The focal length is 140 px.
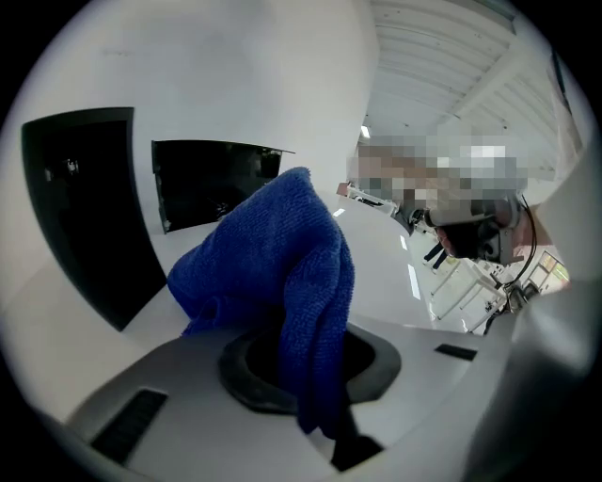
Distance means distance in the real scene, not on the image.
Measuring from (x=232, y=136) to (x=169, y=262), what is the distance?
0.357m

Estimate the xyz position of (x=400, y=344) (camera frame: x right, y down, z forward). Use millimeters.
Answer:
(102, 109, 109)

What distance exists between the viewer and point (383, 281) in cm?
18.9

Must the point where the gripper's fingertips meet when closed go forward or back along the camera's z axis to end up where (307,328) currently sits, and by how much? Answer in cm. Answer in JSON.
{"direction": "back", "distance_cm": 5.1}

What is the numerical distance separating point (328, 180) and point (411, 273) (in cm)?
100.6

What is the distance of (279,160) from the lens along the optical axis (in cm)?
27.4

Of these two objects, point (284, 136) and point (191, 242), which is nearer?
point (191, 242)

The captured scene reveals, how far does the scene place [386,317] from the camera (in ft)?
0.446

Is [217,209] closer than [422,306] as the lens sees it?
No

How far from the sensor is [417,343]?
110mm

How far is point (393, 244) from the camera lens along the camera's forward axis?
1.017ft

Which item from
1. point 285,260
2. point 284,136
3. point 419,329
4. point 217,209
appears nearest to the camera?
point 285,260

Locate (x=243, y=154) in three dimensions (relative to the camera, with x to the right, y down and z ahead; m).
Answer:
(-0.095, -0.138, 0.202)

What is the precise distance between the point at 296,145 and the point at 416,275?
2.096ft

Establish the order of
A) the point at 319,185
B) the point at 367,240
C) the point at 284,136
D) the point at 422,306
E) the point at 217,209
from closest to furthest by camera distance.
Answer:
the point at 422,306 < the point at 217,209 < the point at 367,240 < the point at 284,136 < the point at 319,185

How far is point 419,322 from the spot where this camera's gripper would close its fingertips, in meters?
0.155

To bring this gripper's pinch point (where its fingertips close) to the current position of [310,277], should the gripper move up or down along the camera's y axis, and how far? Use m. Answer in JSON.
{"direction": "up", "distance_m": 0.035}

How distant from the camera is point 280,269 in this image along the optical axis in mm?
69

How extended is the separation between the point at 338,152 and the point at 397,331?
1.194 m

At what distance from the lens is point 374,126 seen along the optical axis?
2.840m

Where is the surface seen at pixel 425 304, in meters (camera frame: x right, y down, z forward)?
(0.187, 0.099, 0.162)

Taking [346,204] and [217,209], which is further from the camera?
[346,204]

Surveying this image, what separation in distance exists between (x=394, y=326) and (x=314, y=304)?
136mm

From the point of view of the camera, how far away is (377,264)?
8.78 inches

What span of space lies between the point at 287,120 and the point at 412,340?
0.674m

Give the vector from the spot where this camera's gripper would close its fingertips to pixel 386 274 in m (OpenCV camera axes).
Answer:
(0.128, 0.003, 0.094)

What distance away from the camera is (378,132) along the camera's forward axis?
9.821 feet
